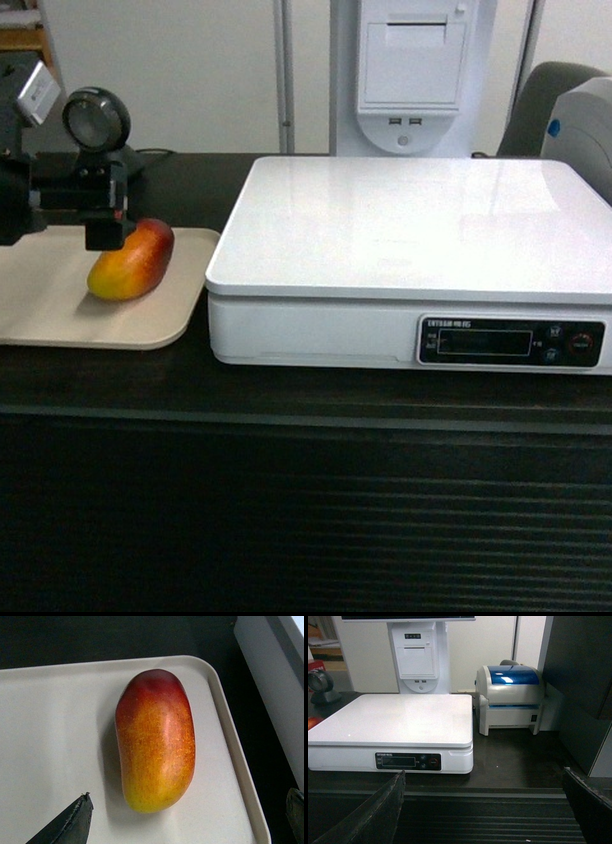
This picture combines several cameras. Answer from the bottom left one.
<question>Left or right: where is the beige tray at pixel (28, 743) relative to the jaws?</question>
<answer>Left</answer>
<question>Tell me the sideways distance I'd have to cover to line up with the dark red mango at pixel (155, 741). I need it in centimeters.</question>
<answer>1.6 cm to the left</answer>
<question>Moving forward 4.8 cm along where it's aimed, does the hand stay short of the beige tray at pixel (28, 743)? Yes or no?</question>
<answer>Yes</answer>
